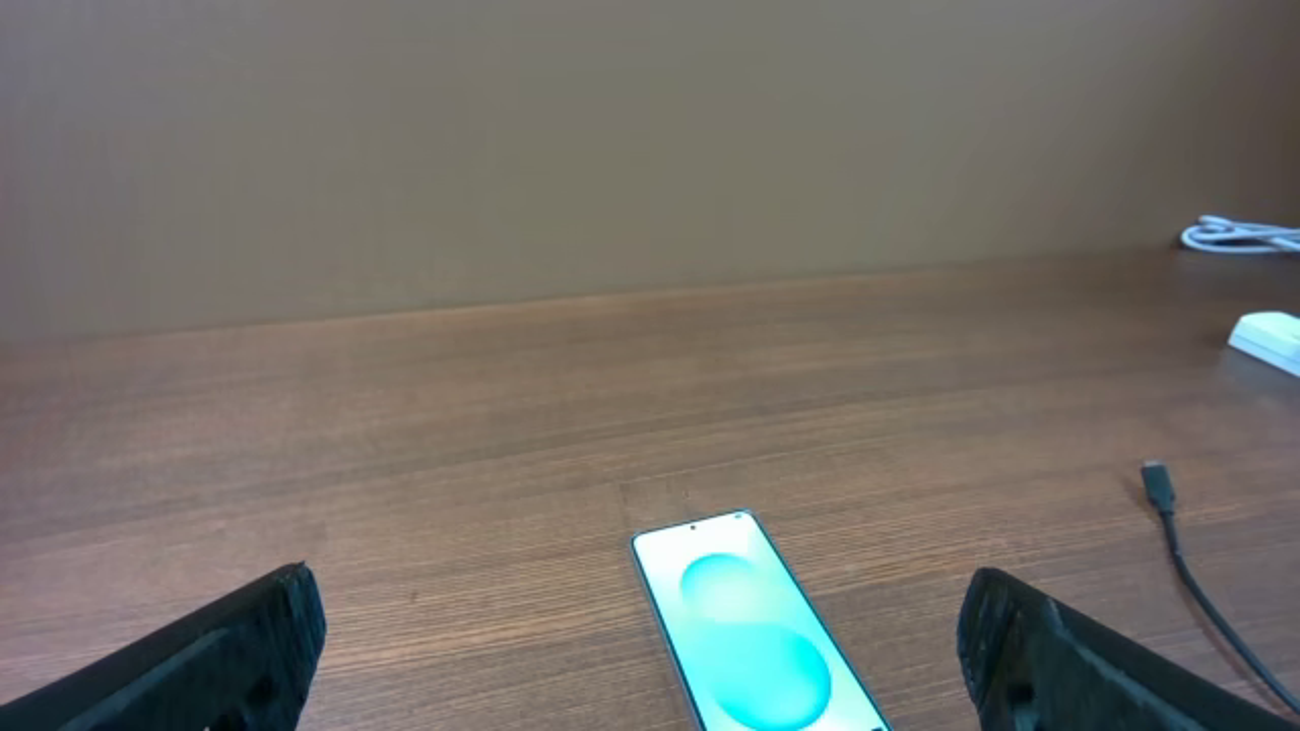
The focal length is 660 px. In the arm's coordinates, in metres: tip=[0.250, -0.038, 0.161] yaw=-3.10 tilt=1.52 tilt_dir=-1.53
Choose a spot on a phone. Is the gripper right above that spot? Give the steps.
Phone: at (768, 679)
Spot straight below the gripper: below the image
Offset right in the image: about 0.048 m
Offset up in the image: about 0.107 m
Image right, in the arm's axes = (cos(yaw), sin(yaw)) = (cos(-3.10), sin(-3.10)) = (-0.999, -0.042)
Image up, in the arm's axes = (-sin(yaw), cos(yaw)) = (0.042, -0.999)
Move = offset right * image right + offset up * image up = 0.048 * (-0.999, -0.042) + 0.107 * (0.042, -0.999) = (-0.043, -0.109) m
Target = tip + move = (0.250, -0.038) + (-0.043, -0.109) = (0.207, -0.147) m
Length of the move = sqrt((-0.043)^2 + (-0.109)^2) = 0.117 m
Lined up (within 0.02 m)? 0.117 >= 0.02, so no
